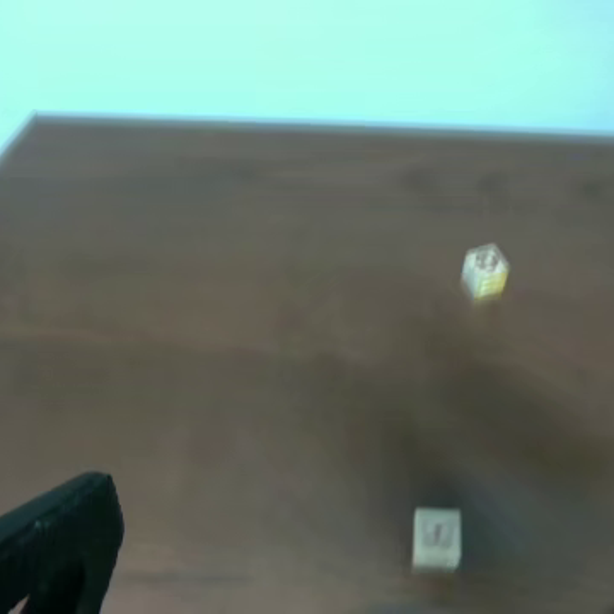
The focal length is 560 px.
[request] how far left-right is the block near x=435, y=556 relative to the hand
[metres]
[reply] 0.043 metres to the right
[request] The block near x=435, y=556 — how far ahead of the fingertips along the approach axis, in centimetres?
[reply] about 18.0 centimetres
